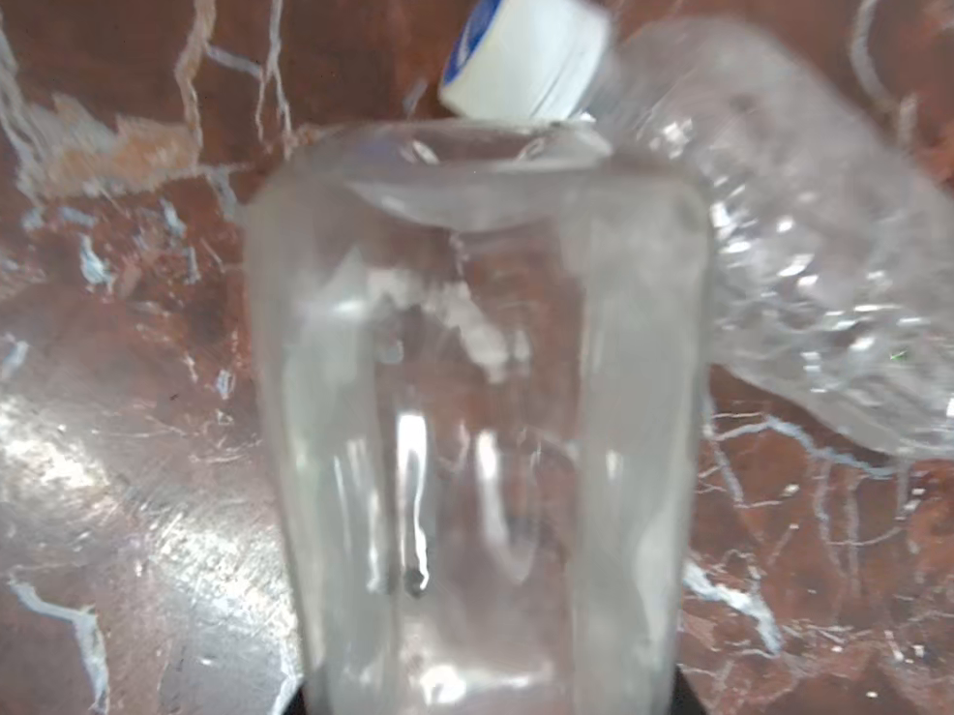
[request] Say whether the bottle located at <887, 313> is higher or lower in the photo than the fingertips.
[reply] Higher.
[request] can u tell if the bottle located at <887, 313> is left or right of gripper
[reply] Right.
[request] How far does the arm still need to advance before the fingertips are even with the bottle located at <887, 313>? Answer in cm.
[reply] Approx. 6.1cm.
